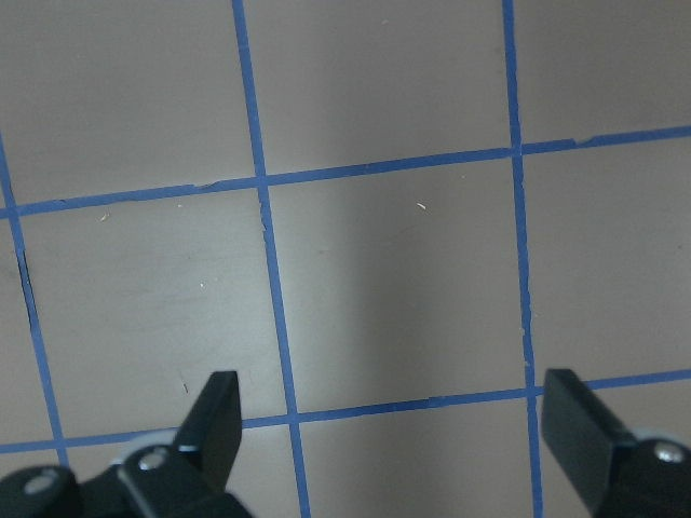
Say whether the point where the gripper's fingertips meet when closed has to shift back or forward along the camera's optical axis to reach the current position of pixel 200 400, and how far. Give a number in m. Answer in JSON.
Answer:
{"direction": "back", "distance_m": 0.036}

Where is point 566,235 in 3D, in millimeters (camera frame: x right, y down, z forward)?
(204, -21, 486)

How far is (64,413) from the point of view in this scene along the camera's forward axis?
51.1 cm

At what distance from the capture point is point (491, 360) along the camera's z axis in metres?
0.503

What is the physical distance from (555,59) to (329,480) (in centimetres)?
46.6

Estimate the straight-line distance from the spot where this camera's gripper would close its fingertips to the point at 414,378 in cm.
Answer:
35.9

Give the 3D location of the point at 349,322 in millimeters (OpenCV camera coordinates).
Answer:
(-5, 64, 498)

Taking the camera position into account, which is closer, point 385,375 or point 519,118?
point 519,118

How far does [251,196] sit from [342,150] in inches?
3.83

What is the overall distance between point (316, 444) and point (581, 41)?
1.517 feet

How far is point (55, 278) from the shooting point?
0.491 metres

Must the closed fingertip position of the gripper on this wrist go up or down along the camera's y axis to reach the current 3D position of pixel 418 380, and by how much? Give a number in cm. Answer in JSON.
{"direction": "down", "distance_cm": 8.5}

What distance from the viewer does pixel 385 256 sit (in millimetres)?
488

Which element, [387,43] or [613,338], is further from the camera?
[613,338]

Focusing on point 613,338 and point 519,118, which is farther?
point 613,338

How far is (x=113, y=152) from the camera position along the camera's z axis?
47.4 centimetres

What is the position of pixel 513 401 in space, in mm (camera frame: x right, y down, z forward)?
(160, 146, 509)

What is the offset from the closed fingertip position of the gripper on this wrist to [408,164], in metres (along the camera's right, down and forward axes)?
(0.040, -0.126, 0.316)

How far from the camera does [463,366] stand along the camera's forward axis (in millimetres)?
504

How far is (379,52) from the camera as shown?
461mm

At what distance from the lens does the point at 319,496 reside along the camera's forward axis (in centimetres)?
52.4

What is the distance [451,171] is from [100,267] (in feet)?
1.148

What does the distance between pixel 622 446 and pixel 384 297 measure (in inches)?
15.29

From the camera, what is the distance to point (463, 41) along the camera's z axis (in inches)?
18.10

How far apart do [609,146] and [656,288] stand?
5.82 inches
